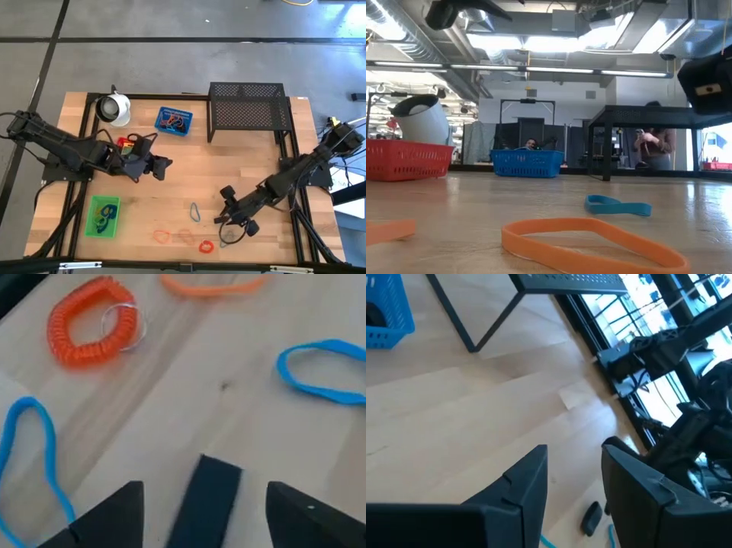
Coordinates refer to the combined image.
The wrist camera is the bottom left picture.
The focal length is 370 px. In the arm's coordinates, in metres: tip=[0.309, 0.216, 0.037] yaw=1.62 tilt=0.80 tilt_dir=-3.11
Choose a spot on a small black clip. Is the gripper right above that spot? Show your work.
Small black clip: pixel (200, 524)
Spot straight below the gripper: (201, 522)
Error right in the picture ≈ 0.000 m
Error up in the picture ≈ -0.001 m
Picture right, in the arm's axes = (cos(yaw), sin(yaw)) = (cos(1.62), sin(1.62)) = (-0.049, 0.999)
Picture up, in the arm's axes = (-sin(yaw), cos(yaw)) = (-0.999, -0.049)
Move = error right × picture right + error up × picture up = 0.000 × (-0.049, 0.999) + (-0.001) × (-0.999, -0.049) = (0.001, 0.000) m
Target = tip + move = (0.309, 0.216) + (0.001, 0.000) = (0.310, 0.216) m
Length of the move = √(0.001² + 0.000²) = 0.001 m
Lined up (within 0.02 m)? 0.001 < 0.02, so yes
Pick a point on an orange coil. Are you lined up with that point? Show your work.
Orange coil: pixel (93, 318)
Spot straight below the gripper: (201, 522)
Error right in the picture ≈ -0.055 m
Error up in the picture ≈ 0.111 m
Picture right, in the arm's axes = (cos(yaw), sin(yaw)) = (cos(1.62), sin(1.62)) = (-0.049, 0.999)
Picture up, in the arm's axes = (-sin(yaw), cos(yaw)) = (-0.999, -0.049)
Move = error right × picture right + error up × picture up = -0.055 × (-0.049, 0.999) + 0.111 × (-0.999, -0.049) = (-0.108, -0.060) m
Target = tip + move = (0.309, 0.216) + (-0.108, -0.060) = (0.201, 0.156) m
Length of the move = √((-0.108)² + (-0.060)²) = 0.124 m
Lined up (within 0.02 m)? 0.124 ≥ 0.02, so no
